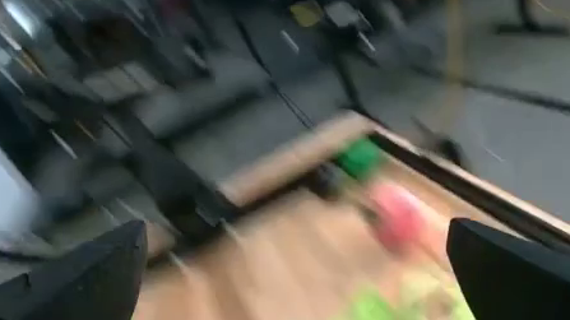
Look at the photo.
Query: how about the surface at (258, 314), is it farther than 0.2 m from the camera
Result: Yes.
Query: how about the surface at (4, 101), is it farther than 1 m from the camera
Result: Yes.
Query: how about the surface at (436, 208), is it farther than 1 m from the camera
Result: No.
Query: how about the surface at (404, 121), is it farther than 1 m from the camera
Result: Yes.
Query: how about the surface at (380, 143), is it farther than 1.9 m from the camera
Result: No.
